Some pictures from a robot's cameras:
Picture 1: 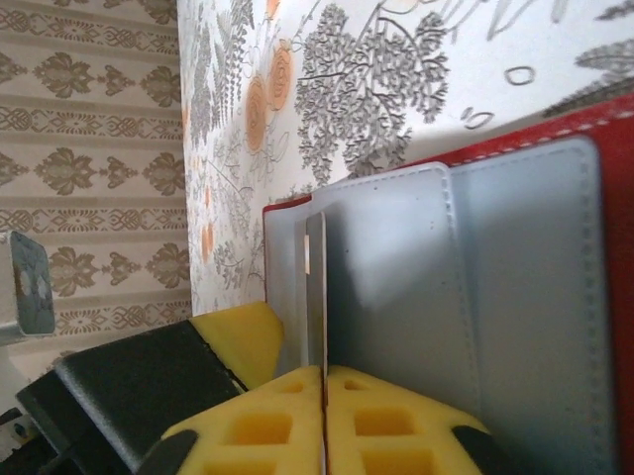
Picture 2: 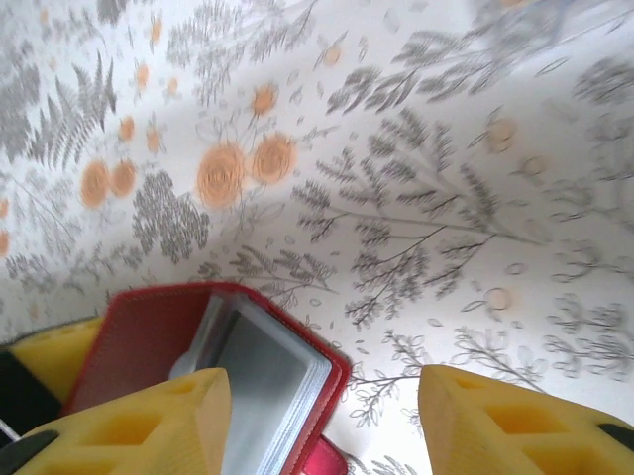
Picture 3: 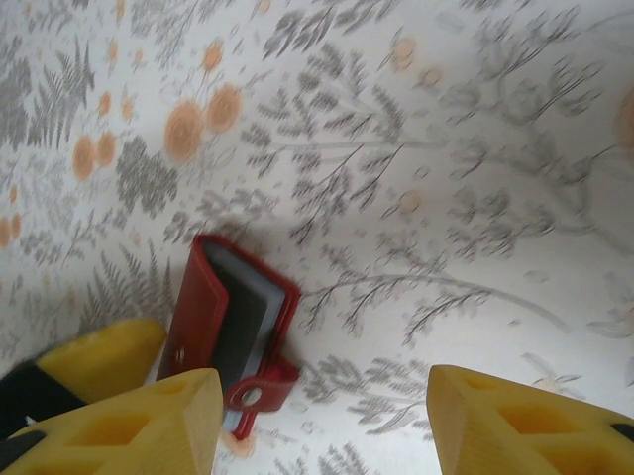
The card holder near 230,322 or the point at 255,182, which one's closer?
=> card holder near 230,322
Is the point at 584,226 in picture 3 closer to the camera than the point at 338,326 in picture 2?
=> Yes.
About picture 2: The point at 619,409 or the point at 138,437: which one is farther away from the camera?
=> point at 619,409
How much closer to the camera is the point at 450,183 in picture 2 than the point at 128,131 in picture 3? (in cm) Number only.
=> 13.7
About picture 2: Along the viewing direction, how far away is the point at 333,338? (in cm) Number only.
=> 19.2
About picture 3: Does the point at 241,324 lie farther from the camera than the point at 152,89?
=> No.
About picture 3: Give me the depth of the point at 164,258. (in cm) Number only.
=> 27.6
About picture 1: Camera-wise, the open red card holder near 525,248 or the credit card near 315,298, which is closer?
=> open red card holder
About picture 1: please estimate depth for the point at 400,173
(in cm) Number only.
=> 8.9
